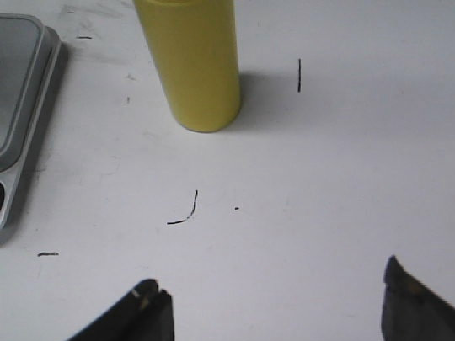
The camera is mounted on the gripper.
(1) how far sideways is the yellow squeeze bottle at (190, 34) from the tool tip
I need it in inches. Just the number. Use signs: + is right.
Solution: -2
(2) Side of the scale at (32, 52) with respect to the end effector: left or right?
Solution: left
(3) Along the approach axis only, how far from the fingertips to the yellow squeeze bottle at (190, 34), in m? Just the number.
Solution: 0.18
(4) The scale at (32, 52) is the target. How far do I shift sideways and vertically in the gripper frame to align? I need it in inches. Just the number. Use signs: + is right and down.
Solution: (-8, -2)
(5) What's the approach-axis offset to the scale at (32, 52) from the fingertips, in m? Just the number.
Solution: 0.27
